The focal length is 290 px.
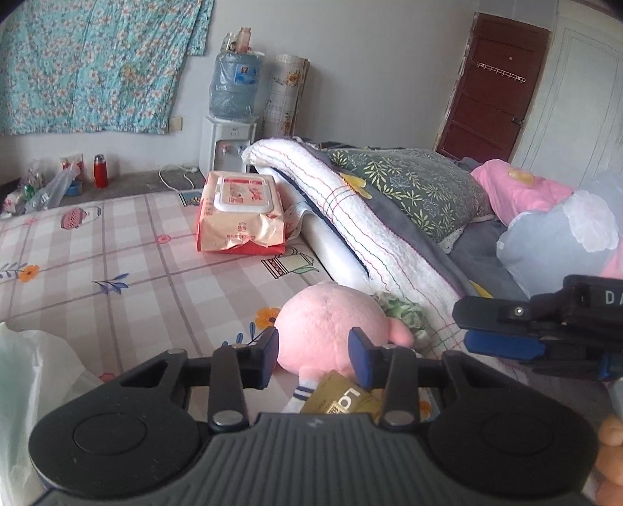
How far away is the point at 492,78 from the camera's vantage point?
1812 millimetres

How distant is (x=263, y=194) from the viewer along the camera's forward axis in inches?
15.56

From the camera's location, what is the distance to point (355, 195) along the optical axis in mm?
388

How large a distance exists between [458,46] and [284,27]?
173.3cm

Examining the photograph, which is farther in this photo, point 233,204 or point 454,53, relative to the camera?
point 454,53

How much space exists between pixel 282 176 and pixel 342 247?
0.689 feet

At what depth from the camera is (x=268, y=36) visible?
1.295 metres

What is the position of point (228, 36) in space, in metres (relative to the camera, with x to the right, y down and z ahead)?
(-0.451, -1.220, 1.128)

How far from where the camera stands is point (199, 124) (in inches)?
58.92

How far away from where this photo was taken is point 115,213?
378 mm

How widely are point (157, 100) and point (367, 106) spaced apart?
1470 millimetres

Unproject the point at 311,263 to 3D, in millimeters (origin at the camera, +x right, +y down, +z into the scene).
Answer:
(-3, -5, 389)

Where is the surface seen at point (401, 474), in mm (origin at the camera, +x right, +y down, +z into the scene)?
(16, 39, 43)

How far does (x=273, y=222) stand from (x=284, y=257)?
2.13 inches

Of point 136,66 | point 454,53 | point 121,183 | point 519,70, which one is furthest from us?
point 454,53

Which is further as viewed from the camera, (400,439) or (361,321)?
(361,321)

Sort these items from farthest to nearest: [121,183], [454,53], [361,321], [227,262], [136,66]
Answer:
[454,53] → [121,183] → [136,66] → [227,262] → [361,321]

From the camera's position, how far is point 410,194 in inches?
17.63

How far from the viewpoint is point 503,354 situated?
169 millimetres

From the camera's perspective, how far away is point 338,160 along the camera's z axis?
50.4 cm

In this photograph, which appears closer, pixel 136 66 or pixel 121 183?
pixel 136 66

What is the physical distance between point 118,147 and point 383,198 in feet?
5.351

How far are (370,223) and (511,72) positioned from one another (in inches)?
103.89
